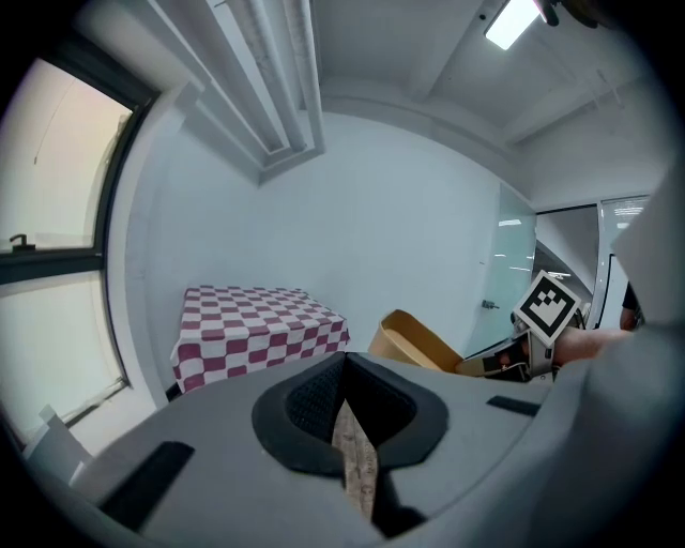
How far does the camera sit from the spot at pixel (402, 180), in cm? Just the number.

133.3

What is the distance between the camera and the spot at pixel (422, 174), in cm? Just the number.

133.3

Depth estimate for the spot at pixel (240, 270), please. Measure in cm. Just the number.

132.0

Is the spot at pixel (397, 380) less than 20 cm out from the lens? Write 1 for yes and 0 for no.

1

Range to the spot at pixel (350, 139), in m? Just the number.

1.274

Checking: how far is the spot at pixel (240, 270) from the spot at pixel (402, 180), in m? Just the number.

1.704

